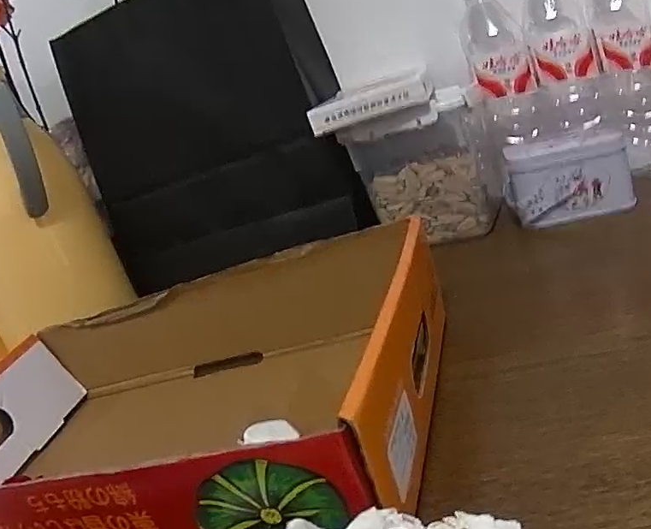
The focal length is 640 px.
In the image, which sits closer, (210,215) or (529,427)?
(529,427)

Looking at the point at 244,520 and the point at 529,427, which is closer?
the point at 244,520

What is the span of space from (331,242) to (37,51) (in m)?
0.545

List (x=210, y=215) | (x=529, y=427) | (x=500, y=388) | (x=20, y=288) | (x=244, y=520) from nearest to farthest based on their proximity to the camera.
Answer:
(x=244, y=520)
(x=529, y=427)
(x=500, y=388)
(x=20, y=288)
(x=210, y=215)

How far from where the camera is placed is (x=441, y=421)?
300 mm

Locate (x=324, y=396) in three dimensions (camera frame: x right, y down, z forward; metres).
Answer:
(-0.001, 0.076, 0.362)

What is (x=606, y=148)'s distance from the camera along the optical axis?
488 millimetres

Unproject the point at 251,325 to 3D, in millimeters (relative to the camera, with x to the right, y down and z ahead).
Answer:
(-52, 42, 441)

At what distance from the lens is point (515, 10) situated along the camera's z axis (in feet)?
1.903

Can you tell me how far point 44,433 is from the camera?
1.448ft

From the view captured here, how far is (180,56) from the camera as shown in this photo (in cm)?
57.3

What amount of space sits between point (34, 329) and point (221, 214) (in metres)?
0.207

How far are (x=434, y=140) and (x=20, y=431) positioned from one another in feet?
1.314

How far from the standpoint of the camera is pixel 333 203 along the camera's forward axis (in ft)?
1.900

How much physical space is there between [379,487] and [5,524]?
0.571ft

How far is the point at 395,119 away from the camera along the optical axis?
513mm

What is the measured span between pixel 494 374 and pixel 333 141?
0.302 meters

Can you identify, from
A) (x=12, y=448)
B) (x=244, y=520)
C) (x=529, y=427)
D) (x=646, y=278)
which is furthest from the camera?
(x=12, y=448)

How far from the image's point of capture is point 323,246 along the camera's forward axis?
40.7 centimetres

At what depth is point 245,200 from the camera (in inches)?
23.71

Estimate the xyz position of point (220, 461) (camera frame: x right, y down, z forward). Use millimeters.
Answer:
(-34, 63, 197)

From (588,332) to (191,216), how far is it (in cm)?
41.3

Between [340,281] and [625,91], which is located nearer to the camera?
[340,281]
